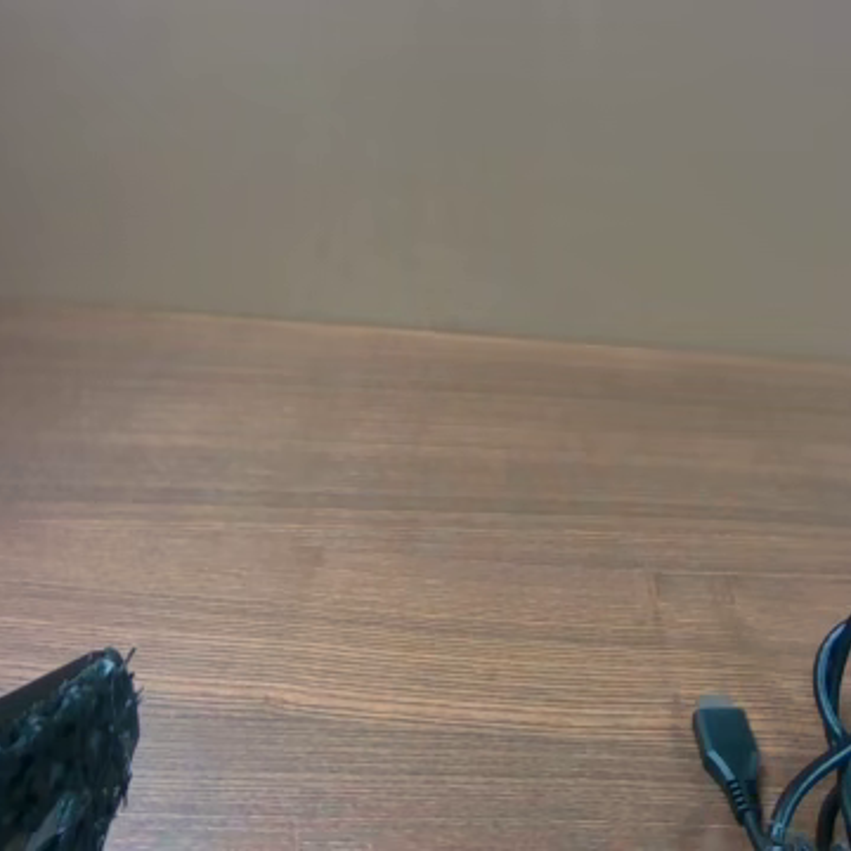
[request] Side offset from my fingertips to the black plug at (724, 731)?
[reply] Close to 8.0 centimetres to the right.
[request] In gripper-forward terms, how far away is the black plug at (724, 731) from the tips?
[reply] That'd be 13.8 centimetres.
